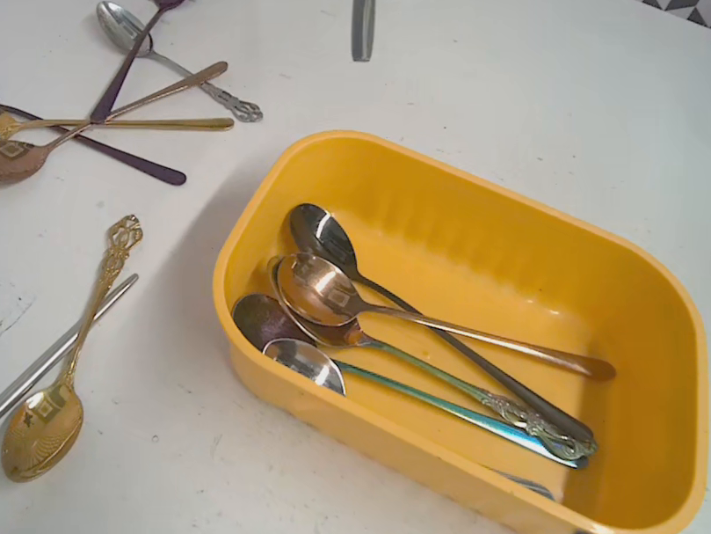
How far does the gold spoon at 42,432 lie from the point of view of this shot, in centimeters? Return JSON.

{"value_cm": 27.9}

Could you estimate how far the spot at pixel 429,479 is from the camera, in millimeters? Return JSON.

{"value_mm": 313}

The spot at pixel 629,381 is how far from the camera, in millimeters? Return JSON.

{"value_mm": 376}

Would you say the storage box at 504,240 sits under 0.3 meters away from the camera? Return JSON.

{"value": false}

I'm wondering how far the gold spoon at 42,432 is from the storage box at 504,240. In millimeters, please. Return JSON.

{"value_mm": 283}

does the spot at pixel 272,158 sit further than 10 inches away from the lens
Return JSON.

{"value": true}

